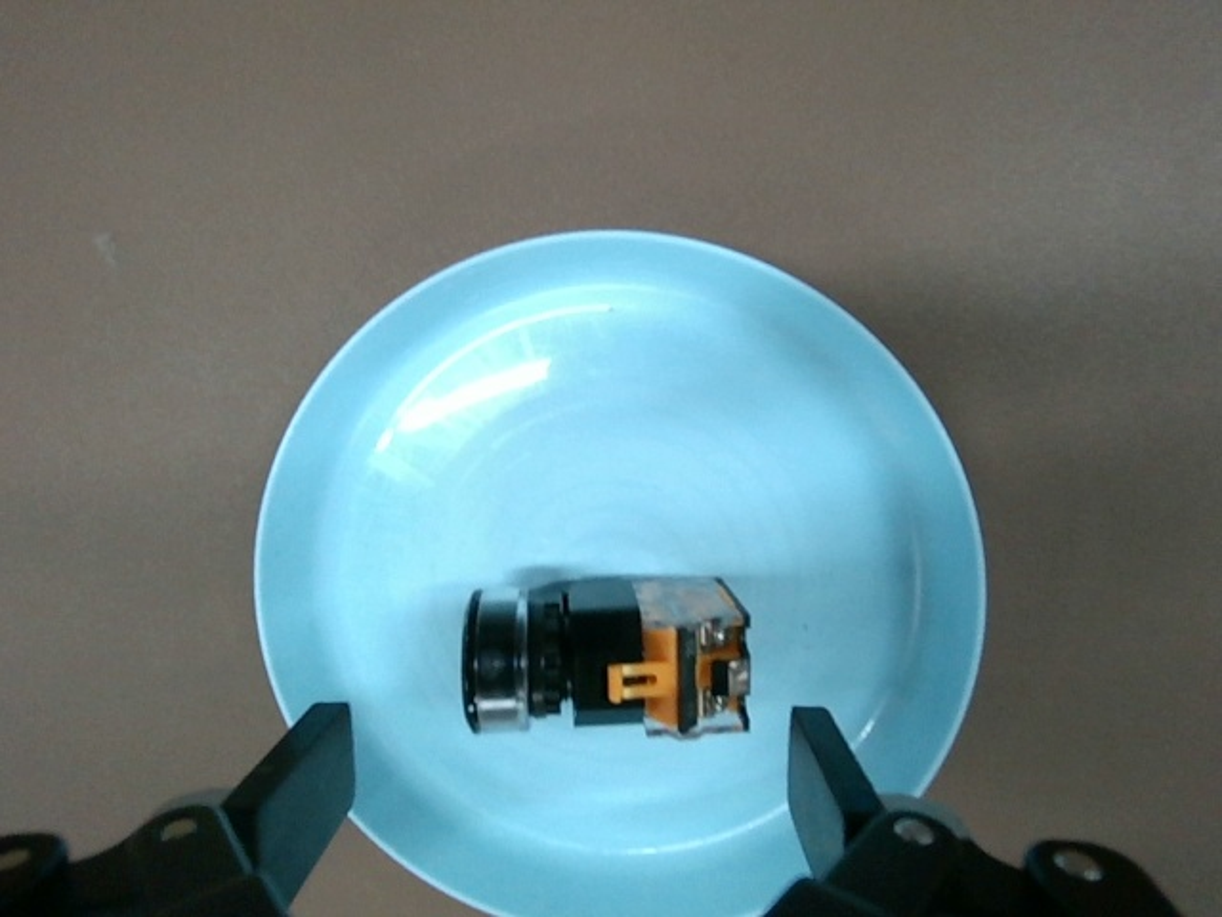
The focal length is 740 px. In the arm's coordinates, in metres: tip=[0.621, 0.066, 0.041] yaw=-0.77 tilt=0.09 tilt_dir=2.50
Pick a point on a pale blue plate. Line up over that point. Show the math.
Pale blue plate: pixel (575, 344)
Where the gripper would land: (576, 727)
Gap right in the image ≈ -0.001 m
Gap up in the image ≈ 0.091 m
Image right, in the arm's axes = (cos(yaw), sin(yaw)) = (cos(-0.77), sin(-0.77)) = (0.718, -0.696)
Image up, in the arm's axes = (-sin(yaw), cos(yaw)) = (0.696, 0.718)
Move = gap right × image right + gap up × image up = -0.001 × (0.718, -0.696) + 0.091 × (0.696, 0.718) = (0.063, 0.066) m
New position = tip + move = (0.621, 0.066) + (0.063, 0.066) = (0.684, 0.132) m
Length of the move = √(0.063² + 0.066²) = 0.091 m
Lined up before the move (within 0.02 m)? 0.091 ≥ 0.02, so no
